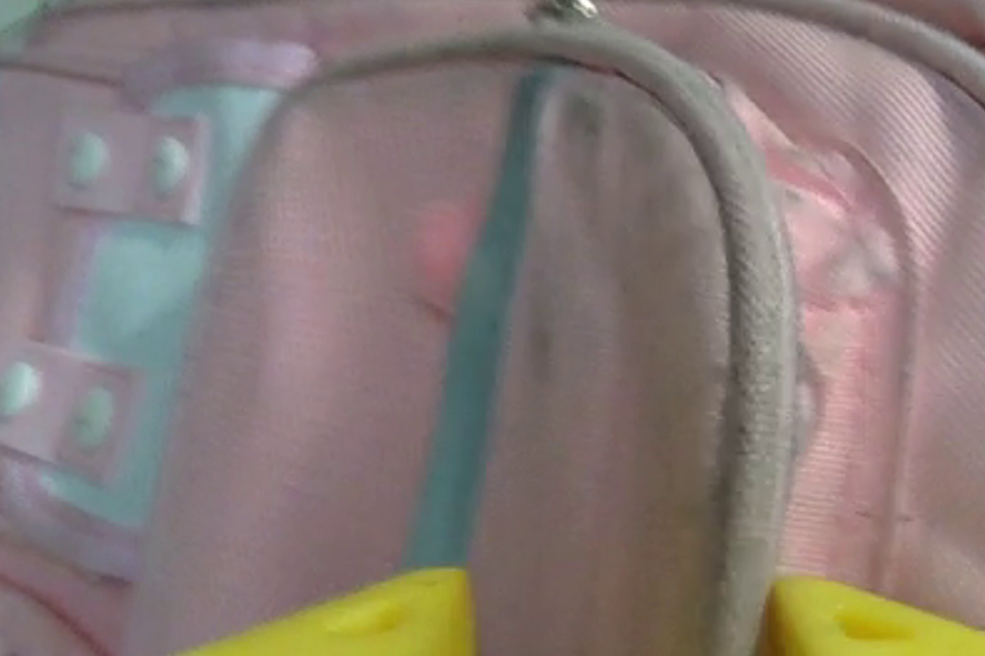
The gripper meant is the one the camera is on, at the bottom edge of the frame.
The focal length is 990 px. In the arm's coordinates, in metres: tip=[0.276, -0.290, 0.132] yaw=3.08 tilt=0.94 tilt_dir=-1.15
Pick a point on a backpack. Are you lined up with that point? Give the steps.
Backpack: at (931, 238)
Going straight down, the gripper lands at: (949, 619)
Offset right in the image ~ 0.015 m
Offset up in the image ~ 0.061 m
Image right, in the arm's axes = (cos(yaw), sin(yaw)) = (cos(3.08), sin(3.08)) = (-0.998, 0.062)
Image up, in the arm's axes = (-sin(yaw), cos(yaw)) = (-0.062, -0.998)
Move = offset right * image right + offset up * image up = 0.015 * (-0.998, 0.062) + 0.061 * (-0.062, -0.998) = (-0.019, -0.060) m
Goal = tip + move = (0.276, -0.290) + (-0.019, -0.060) = (0.257, -0.350) m
Length of the move = sqrt((-0.019)**2 + (-0.060)**2) = 0.063 m
Lined up (within 0.02 m)? 0.063 >= 0.02, so no
